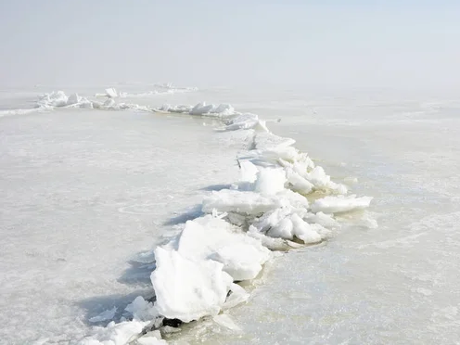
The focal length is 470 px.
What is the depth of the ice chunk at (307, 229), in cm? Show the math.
Opposite edges: (290, 217), (325, 235)
True span: about 34.3 cm
Span in the image = sqrt((325 - 290)^2 + (235 - 217)^2) = 39 px
Depth = focal length * true span / span in the image = 470 * 34.3 / 39 = 413.4 cm
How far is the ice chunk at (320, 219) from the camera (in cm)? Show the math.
Opposite edges: (307, 215), (337, 224)
True span: about 30.5 cm
Span in the image = sqrt((337 - 307)^2 + (224 - 215)^2) = 31 px
Depth = focal length * true span / span in the image = 470 * 30.5 / 31 = 462.4 cm
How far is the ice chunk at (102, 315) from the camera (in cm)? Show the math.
Opposite edges: (88, 320), (117, 309)
True span: about 17.0 cm
Span in the image = sqrt((117 - 88)^2 + (320 - 309)^2) = 31 px
Depth = focal length * true span / span in the image = 470 * 17.0 / 31 = 257.7 cm
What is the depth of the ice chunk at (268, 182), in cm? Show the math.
Opposite edges: (255, 181), (286, 181)
True span: about 32.6 cm
Span in the image = 286 - 255 = 31 px
Depth = focal length * true span / span in the image = 470 * 32.6 / 31 = 494.3 cm
